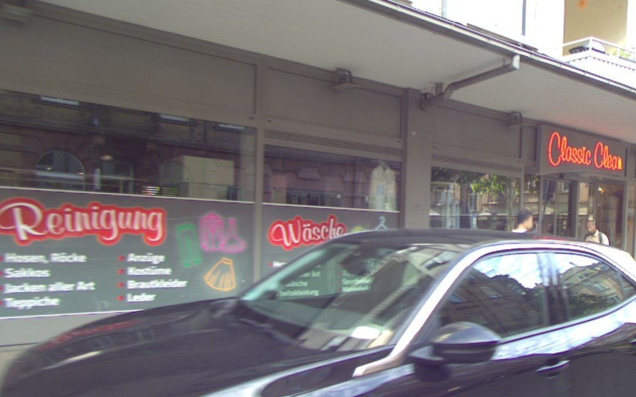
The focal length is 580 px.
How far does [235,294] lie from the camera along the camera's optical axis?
10.9 feet

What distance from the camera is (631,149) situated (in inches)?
480

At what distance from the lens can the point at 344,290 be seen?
3.43 m

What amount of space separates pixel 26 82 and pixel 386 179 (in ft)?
15.2

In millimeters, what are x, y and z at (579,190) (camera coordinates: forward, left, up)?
(13522, -6422, 220)

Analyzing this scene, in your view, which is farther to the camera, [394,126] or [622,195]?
[622,195]

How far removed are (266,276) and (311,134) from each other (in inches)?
185

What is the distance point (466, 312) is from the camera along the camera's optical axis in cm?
430

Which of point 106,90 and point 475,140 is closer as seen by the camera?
point 106,90

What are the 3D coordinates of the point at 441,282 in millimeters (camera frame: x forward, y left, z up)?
(2443, -533, -350)

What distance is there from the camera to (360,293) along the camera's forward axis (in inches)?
148

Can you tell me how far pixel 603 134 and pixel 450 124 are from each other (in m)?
4.43

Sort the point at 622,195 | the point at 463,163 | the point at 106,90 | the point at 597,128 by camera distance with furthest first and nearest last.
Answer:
1. the point at 622,195
2. the point at 597,128
3. the point at 463,163
4. the point at 106,90

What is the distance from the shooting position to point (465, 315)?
14.1 feet

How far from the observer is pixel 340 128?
8.18 m

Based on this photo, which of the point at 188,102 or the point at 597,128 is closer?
the point at 188,102

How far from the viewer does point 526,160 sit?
10.3 metres

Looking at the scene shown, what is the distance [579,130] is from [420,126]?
4.13 m

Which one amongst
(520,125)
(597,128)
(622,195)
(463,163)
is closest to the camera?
(463,163)

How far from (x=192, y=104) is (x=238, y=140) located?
698mm

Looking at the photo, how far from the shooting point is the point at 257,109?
7596 mm

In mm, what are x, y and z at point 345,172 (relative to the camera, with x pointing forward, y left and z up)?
(9832, -500, 413)

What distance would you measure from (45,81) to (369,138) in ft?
13.1
